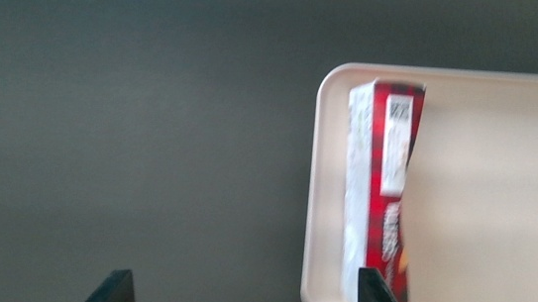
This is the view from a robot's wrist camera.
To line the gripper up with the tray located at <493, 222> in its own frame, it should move 24.6 cm right and 6.4 cm down.
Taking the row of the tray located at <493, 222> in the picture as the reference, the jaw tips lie below it.
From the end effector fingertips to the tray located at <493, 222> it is 34.0 cm.
